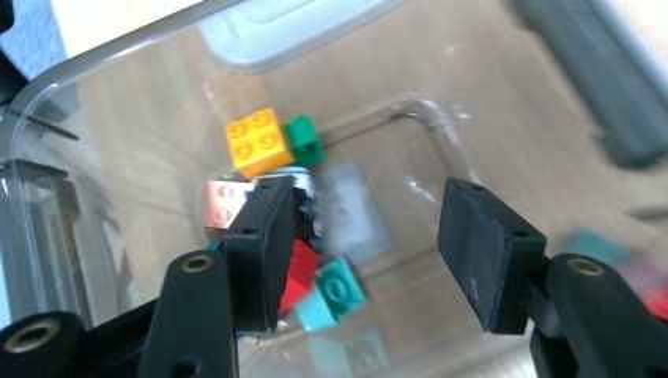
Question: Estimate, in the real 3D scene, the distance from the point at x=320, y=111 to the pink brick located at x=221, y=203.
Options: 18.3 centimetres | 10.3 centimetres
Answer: 10.3 centimetres

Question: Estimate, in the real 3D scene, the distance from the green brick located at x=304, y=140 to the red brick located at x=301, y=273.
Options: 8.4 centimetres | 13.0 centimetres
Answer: 8.4 centimetres

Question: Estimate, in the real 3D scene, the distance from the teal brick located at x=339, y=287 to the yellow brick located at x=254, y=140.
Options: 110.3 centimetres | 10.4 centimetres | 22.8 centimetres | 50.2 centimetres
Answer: 10.4 centimetres

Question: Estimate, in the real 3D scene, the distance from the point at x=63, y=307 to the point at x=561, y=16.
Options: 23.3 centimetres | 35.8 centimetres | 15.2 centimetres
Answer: 23.3 centimetres

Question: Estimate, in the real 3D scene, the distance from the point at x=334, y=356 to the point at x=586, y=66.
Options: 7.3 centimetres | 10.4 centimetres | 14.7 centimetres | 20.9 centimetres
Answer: 20.9 centimetres

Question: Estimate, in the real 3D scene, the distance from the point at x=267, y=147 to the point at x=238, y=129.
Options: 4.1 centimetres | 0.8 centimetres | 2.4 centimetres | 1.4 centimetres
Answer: 2.4 centimetres

